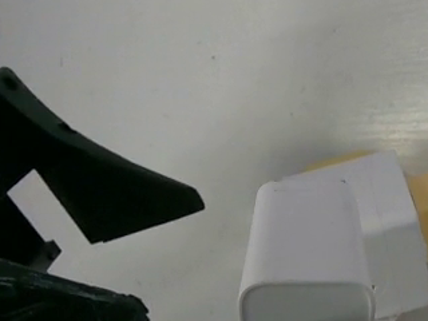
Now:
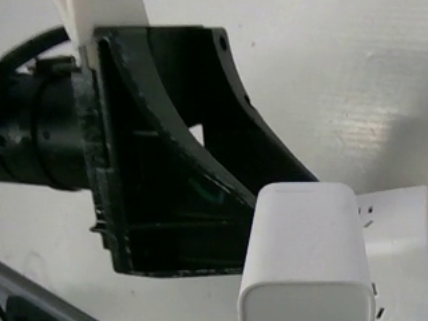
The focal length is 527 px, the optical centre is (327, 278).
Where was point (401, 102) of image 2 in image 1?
[354, 76]
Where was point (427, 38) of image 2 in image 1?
[367, 5]
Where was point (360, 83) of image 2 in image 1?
[313, 68]
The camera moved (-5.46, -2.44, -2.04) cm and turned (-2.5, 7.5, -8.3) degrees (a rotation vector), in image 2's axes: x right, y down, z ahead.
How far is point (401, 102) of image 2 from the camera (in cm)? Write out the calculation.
Same point in image 1: (354, 76)
Lens distortion: small
With the camera's turn undone = (354, 76) rotated by (2.5, -7.5, 8.3) degrees = (316, 51)
Parallax in x = 316 - 401 = -85 px
Pixels from centre = 316 - 327 = -11 px
Depth = (focal length × move right - pixels from centre × move ahead) / parallax = (527 × (-5.46) - (-11) × (-2.04)) / (-85) = (-2877.42 - 22.44) / (-85) = -2899.86 / (-85) = 34.1 cm
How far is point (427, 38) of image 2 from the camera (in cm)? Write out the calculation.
Same point in image 1: (367, 5)
Lens distortion: small
With the camera's turn undone = (367, 5) rotated by (2.5, -7.5, 8.3) degrees = (340, -19)
Parallax in x = 340 - 427 = -87 px
Pixels from centre = 340 - 327 = 13 px
Depth = (focal length × move right - pixels from centre × move ahead) / parallax = (527 × (-5.46) - 13 × (-2.04)) / (-87) = (-2877.42 - (-26.52)) / (-87) = -2850.9 / (-87) = 32.8 cm
